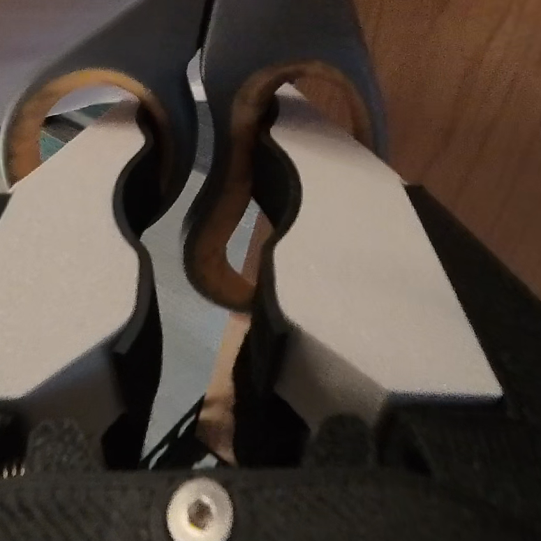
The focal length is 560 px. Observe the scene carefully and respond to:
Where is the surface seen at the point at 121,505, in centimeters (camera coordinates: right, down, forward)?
(-1.4, 2.0, 5.7)

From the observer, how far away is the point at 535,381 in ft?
0.243

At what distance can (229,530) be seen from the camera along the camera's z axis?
58mm

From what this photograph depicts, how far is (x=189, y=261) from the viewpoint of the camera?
0.401ft

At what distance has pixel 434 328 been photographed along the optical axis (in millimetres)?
78

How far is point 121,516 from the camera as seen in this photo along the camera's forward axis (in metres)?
0.056

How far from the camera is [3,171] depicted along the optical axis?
0.372 feet

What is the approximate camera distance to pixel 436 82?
0.831 feet

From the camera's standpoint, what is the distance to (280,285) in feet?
0.265

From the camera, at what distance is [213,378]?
1.283 ft
